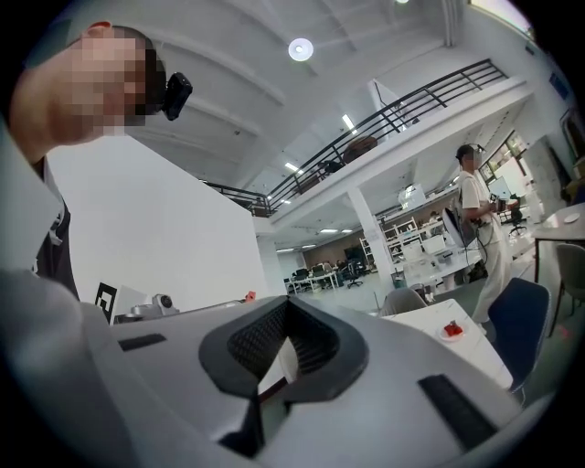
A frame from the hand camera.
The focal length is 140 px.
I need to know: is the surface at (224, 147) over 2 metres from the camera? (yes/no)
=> yes
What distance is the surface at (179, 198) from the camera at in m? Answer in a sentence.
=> The surface at (179, 198) sits about 1.01 metres away.
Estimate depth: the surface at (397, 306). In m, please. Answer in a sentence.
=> I'd say 0.92 metres.
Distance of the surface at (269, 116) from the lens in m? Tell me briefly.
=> Looks like 3.61 metres.
